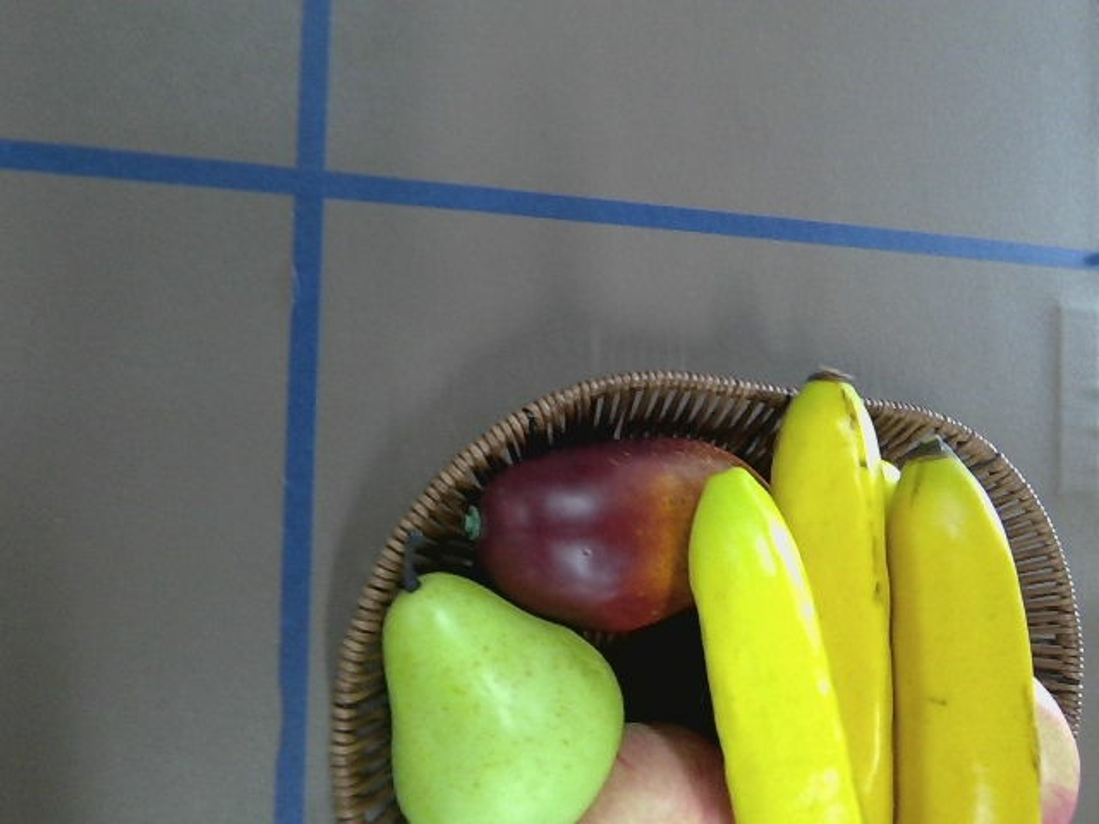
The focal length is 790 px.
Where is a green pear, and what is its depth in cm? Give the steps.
Pixel: (505, 702)
Endpoints: (390, 697), (620, 697)
Size in pixels = 620 - 390 = 230 px
Physical size ≈ 7.1 cm
Distance from the camera = focal length * physical size / size in pixels = 790 * 7.1 / 230 = 24.4 cm
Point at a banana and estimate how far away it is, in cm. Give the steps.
Pixel: (964, 685)
Endpoints: (894, 633), (1026, 629)
Size in pixels = sqrt((1026 - 894)^2 + (633 - 629)^2) = 132 px
Physical size ≈ 3.7 cm
Distance from the camera = focal length * physical size / size in pixels = 790 * 3.7 / 132 = 22.1 cm
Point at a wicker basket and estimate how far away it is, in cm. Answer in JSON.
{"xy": [734, 412], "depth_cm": 29.2}
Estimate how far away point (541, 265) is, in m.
0.328
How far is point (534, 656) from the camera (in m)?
0.242
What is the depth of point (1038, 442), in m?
0.403
